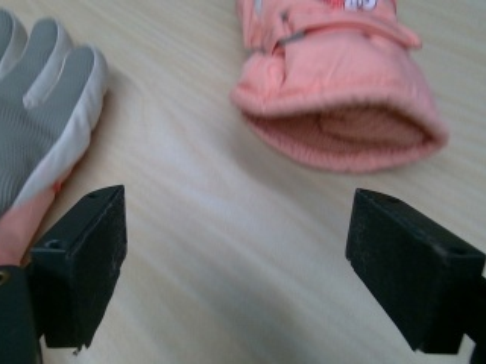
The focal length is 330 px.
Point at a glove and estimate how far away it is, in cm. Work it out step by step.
Pixel: (331, 94)
Edges: (237, 86), (427, 86)
Span in pixels = 427 - 237 = 190 px
Real span ~ 8.2 cm
Distance = focal length * real span / span in pixels = 330 * 8.2 / 190 = 14.2 cm
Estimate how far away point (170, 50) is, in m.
0.216
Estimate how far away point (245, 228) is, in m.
0.158
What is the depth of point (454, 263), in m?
0.064
